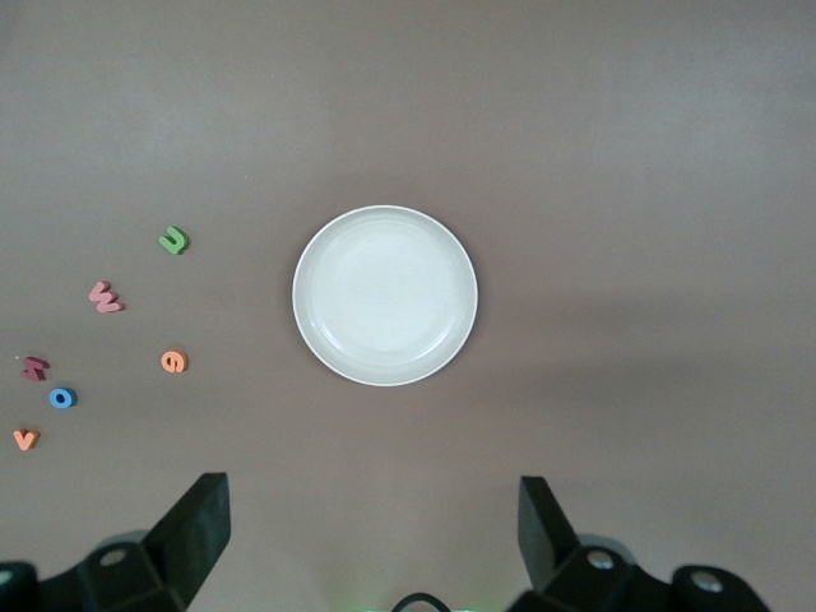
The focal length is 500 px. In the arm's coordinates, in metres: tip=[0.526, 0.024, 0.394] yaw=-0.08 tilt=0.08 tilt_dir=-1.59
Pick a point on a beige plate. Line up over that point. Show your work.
Beige plate: at (385, 295)
Where the gripper would land: (396, 292)
Error right in the picture: about -0.012 m
Error up in the picture: about -0.003 m
Picture right, in the arm's axes = (cos(yaw), sin(yaw)) = (cos(-0.08), sin(-0.08)) = (0.997, -0.080)
Picture up, in the arm's axes = (-sin(yaw), cos(yaw)) = (0.080, 0.997)
Move = error right * picture right + error up * picture up = -0.012 * (0.997, -0.080) + (-0.003) * (0.080, 0.997) = (-0.012, -0.002) m
New position = tip + move = (0.526, 0.024) + (-0.012, -0.002) = (0.514, 0.022) m
Length of the move = sqrt((-0.012)^2 + (-0.002)^2) = 0.012 m
Already lined up (within 0.02 m)? 0.012 < 0.02, so yes
